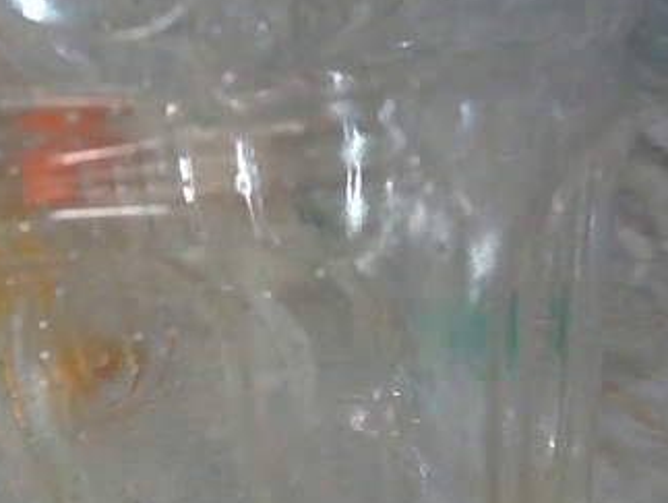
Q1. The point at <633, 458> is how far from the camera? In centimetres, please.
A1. 25.3

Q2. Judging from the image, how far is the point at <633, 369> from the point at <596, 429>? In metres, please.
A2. 0.022

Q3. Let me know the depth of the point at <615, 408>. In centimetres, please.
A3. 25.7

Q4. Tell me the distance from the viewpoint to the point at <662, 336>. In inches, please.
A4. 10.3

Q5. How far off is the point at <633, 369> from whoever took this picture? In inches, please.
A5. 10.2

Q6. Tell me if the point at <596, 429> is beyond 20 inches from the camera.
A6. No.

